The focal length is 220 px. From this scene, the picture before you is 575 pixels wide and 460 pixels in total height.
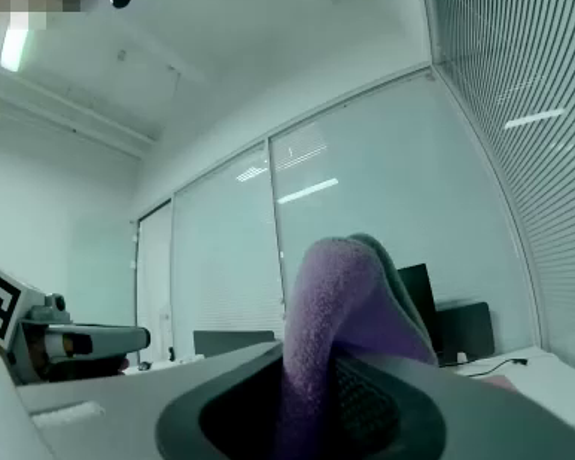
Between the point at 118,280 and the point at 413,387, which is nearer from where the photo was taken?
the point at 413,387

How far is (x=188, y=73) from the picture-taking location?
2.20m

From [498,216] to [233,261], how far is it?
171.7 centimetres

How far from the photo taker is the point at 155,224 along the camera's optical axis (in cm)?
270.4

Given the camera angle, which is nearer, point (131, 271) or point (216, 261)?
point (216, 261)

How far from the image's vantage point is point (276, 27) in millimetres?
1942

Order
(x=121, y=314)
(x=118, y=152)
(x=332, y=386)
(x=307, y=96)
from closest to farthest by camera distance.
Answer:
(x=332, y=386), (x=307, y=96), (x=121, y=314), (x=118, y=152)

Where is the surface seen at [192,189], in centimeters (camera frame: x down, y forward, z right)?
(-41.4, 226.4, -98.1)

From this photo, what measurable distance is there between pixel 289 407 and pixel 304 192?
1436mm

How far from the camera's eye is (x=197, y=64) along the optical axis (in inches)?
86.03

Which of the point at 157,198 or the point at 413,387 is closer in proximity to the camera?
the point at 413,387

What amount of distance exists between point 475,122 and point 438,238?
704mm

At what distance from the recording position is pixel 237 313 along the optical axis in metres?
1.59

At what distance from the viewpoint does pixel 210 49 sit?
2.06 meters

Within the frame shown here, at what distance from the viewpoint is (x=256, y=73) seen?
208.4cm

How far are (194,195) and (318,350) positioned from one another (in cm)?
237.6

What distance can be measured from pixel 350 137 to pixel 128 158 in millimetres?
3475

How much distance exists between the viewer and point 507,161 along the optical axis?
74.7 centimetres

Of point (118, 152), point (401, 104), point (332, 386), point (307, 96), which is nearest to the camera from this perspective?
point (332, 386)

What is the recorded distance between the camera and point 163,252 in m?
2.44

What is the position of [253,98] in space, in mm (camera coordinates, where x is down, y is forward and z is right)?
(-1251, 1999, -338)

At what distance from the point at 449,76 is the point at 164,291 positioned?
305.1 centimetres

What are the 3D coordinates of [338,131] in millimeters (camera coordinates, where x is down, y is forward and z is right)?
(-669, 1432, 338)
